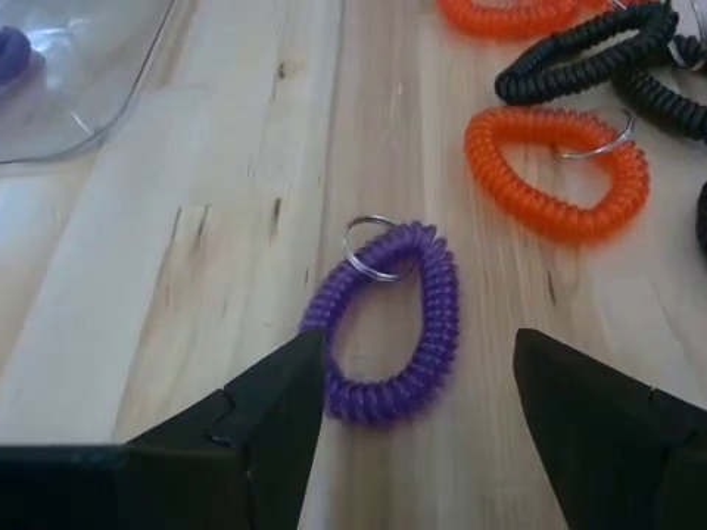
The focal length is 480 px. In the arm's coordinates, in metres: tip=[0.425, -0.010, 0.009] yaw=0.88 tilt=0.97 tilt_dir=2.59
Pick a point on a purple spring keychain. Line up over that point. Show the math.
Purple spring keychain: at (392, 315)
Spot straight below the gripper: (431, 374)
Offset right in the picture ≈ -0.011 m
Offset up in the picture ≈ 0.021 m
Picture right, in the arm's axes = (cos(yaw), sin(yaw)) = (cos(0.88), sin(0.88)) = (0.637, 0.771)
Picture up, in the arm's axes = (-sin(yaw), cos(yaw)) = (-0.771, 0.637)
Move = offset right · picture right + offset up · picture up = -0.011 · (0.637, 0.771) + 0.021 · (-0.771, 0.637) = (-0.023, 0.005) m
Goal = tip + move = (0.425, -0.010) + (-0.023, 0.005) = (0.402, -0.005) m
Distance to move = √((-0.023)² + 0.005²) = 0.024 m
Lined up before moving (within 0.02 m)? 0.024 ≥ 0.02, so no
